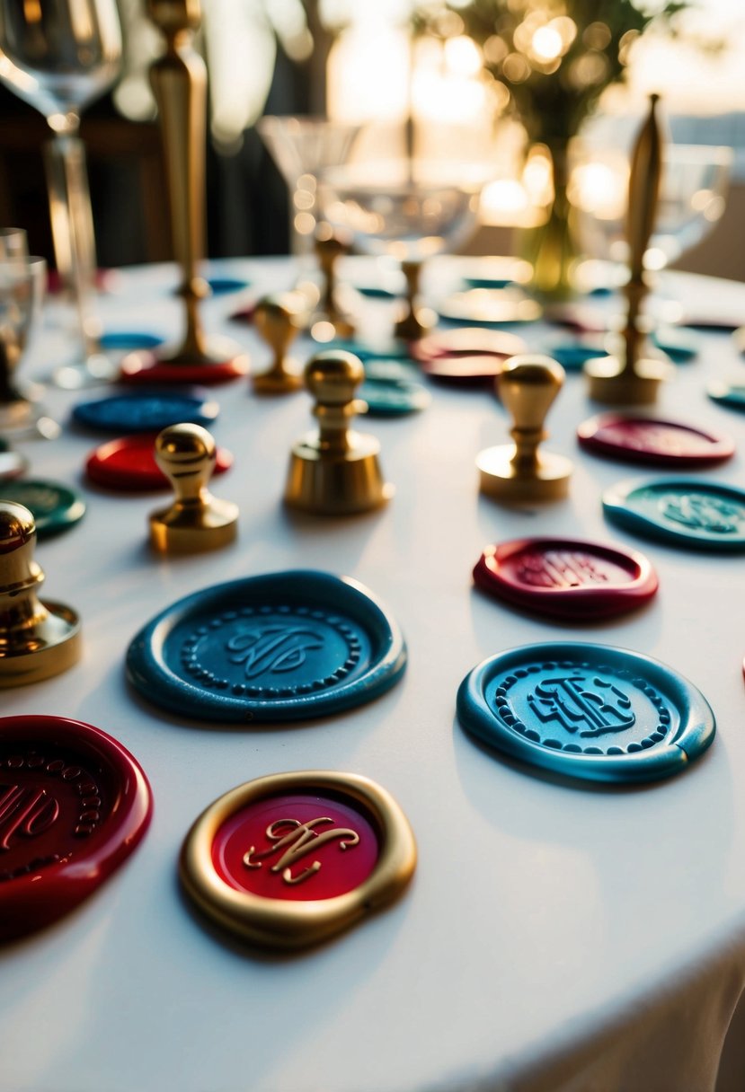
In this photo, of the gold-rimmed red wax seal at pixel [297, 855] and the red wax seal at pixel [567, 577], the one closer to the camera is the gold-rimmed red wax seal.
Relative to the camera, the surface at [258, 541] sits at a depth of 9 in.
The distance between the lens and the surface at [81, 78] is 11 in.
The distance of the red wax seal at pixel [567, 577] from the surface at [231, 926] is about 3 in.
